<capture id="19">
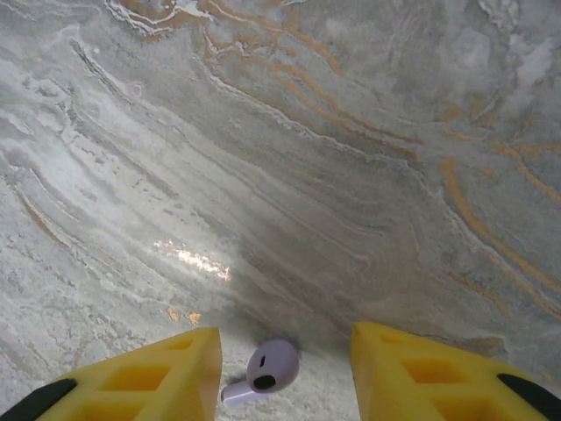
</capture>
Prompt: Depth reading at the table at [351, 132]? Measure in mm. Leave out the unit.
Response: 87

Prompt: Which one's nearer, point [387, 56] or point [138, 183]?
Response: point [387, 56]

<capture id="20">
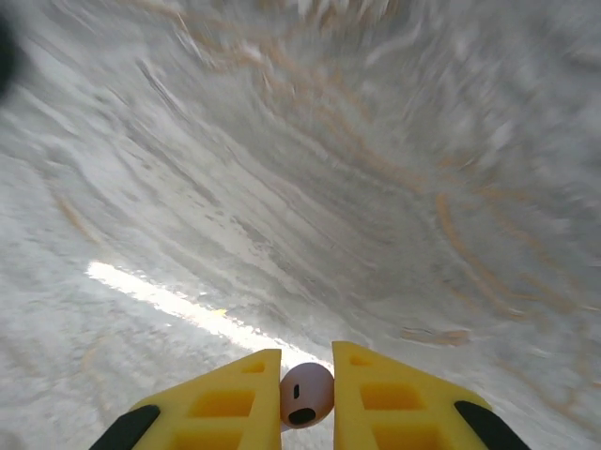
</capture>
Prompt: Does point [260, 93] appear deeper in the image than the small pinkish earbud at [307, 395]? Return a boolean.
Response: True

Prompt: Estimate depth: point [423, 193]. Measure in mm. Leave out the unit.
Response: 123

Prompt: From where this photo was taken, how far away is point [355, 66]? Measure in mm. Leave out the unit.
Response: 119

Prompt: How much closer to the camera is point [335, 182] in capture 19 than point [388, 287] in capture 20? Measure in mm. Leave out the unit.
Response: 37

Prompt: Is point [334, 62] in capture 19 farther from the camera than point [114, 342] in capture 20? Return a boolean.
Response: False

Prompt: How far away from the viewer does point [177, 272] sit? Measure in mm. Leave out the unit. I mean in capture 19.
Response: 108

